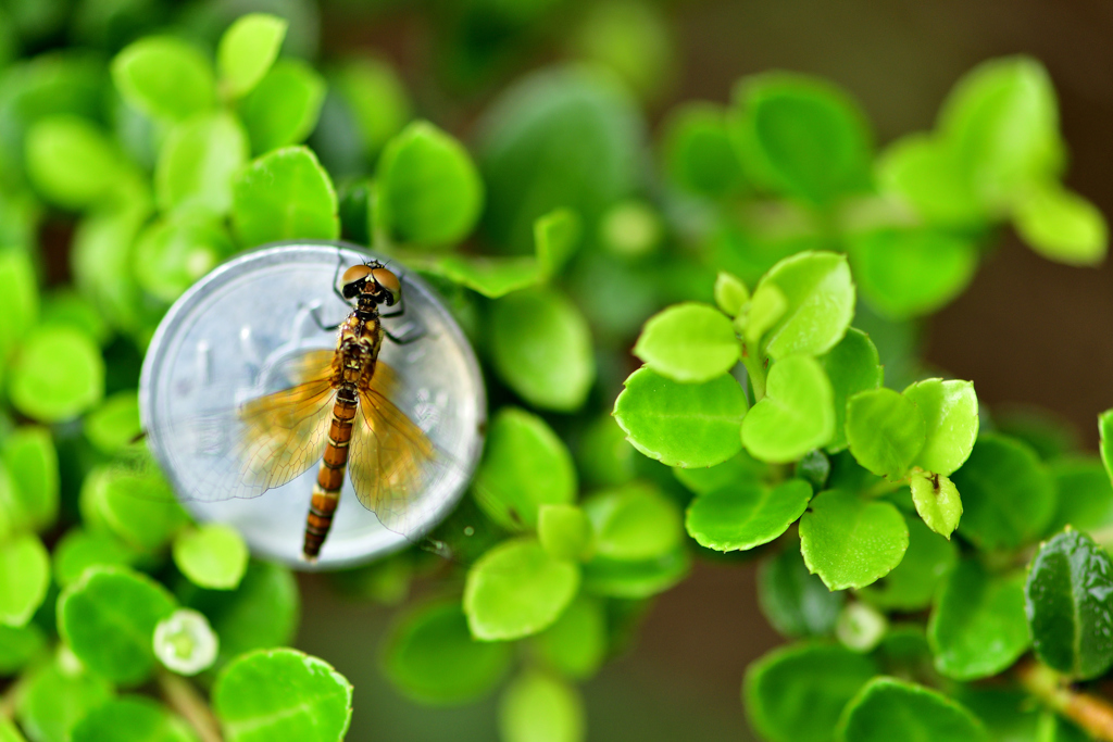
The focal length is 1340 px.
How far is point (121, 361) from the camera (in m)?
0.083
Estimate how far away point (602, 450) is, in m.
0.082
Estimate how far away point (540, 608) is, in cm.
7.2
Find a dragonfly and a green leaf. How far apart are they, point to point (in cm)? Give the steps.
Dragonfly: pixel (336, 423), depth ≈ 7.6 cm
Green leaf: pixel (558, 151), depth ≈ 9.3 cm
Offset across the image ≈ 2.2 cm
Depth offset = 9.3 - 7.6 = 1.7 cm
Total distance = √(offset across the image² + depth offset²) = √(2.2² + 1.7²) = 2.8 cm
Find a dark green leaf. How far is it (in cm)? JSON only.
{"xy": [801, 137], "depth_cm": 8.8}
